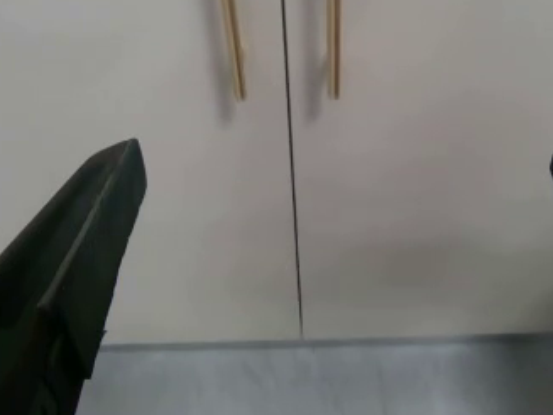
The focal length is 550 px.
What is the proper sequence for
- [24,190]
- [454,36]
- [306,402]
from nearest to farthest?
[454,36]
[24,190]
[306,402]

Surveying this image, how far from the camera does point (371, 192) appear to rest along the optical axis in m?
0.615

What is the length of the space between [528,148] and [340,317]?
37.2 centimetres

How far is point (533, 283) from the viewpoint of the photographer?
727mm

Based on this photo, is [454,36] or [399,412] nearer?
[454,36]

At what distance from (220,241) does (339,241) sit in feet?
0.471

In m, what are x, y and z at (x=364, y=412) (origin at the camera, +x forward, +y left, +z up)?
(0.786, -0.125, -0.287)

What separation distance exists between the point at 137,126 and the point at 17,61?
4.69 inches

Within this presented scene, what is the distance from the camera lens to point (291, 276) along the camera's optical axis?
0.736 m

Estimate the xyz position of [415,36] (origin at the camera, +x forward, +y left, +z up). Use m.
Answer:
(0.474, -0.122, 0.151)

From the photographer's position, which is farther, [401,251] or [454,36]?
[401,251]

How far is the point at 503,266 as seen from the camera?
70.5 centimetres

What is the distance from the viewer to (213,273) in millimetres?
724

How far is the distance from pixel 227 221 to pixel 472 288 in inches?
13.66

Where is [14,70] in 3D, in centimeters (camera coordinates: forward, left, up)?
(51.8, 24.1, 12.7)

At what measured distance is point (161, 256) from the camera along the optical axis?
2.305 ft

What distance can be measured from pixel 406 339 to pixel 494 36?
20.15 inches

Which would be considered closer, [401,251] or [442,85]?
[442,85]

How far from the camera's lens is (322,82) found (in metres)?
0.513

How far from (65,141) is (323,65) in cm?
27.6

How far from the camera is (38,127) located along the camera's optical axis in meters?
0.565

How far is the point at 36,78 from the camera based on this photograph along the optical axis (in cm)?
52.3

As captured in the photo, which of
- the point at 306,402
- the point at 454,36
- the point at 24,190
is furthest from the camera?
the point at 306,402
